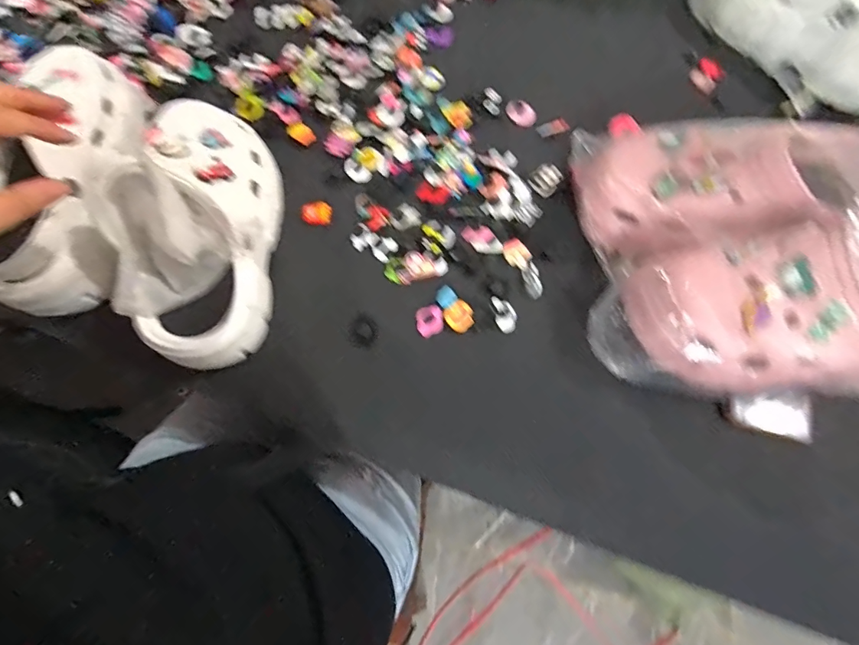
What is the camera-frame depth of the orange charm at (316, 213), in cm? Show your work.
Edges: (300, 213), (333, 213)
Actual span across the line of sight ≈ 3.3 cm
Span in the image = 333 − 300 = 33 px
Focal length ≈ 440 px
Distance = focal length × actual span ÷ span in the image = 440 × 3.3 ÷ 33 = 44.0 cm
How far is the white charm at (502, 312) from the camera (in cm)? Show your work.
Edges: (496, 296), (505, 333)
Actual span across the line of sight ≈ 3.6 cm
Span in the image = √((505 − 496)² + (333 − 296)²) = 38 px
Distance = focal length × actual span ÷ span in the image = 440 × 3.6 ÷ 38 = 41.7 cm
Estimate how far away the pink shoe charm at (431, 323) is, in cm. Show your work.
Edges: (429, 304), (429, 338)
Actual span across the line of sight ≈ 3.1 cm
Span in the image = 338 − 304 = 34 px
Distance = focal length × actual span ÷ span in the image = 440 × 3.1 ÷ 34 = 40.1 cm
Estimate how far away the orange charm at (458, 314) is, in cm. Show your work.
Edges: (450, 305), (468, 329)
Actual span across the line of sight ≈ 2.8 cm
Span in the image = √((468 − 450)² + (329 − 305)²) = 30 px
Distance = focal length × actual span ÷ span in the image = 440 × 2.8 ÷ 30 = 41.1 cm
